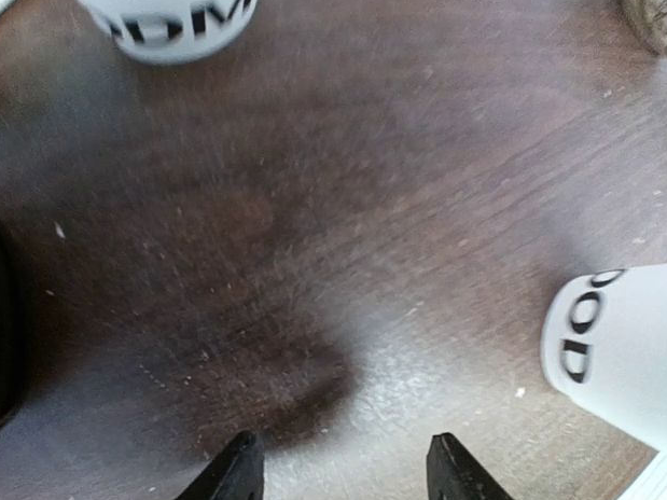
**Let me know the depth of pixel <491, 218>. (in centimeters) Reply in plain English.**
Measured from the camera, pixel <491, 218> is 13.8 cm away.

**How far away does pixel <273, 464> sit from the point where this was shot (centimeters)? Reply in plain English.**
The camera sees pixel <273, 464> at a depth of 11.5 cm.

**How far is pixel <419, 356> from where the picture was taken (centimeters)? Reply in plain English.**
The depth of pixel <419, 356> is 12.8 cm.

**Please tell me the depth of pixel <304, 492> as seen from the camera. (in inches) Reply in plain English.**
Pixel <304, 492> is at a depth of 4.6 in.

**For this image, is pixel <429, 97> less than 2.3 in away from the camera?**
No.

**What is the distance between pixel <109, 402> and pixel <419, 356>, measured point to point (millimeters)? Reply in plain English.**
The segment joining pixel <109, 402> and pixel <419, 356> has a length of 115 mm.

